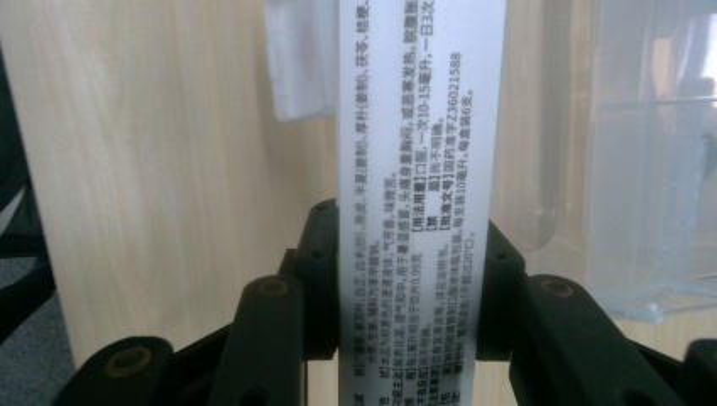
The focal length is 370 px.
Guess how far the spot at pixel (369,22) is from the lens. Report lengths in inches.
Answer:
2.4 in
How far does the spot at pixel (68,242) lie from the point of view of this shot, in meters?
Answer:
0.267 m
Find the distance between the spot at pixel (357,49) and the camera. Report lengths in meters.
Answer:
0.062 m
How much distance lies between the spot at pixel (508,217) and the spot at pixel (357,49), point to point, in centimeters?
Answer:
28.6 cm
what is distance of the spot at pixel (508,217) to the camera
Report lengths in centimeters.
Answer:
31.4 cm
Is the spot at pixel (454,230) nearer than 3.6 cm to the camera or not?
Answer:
No
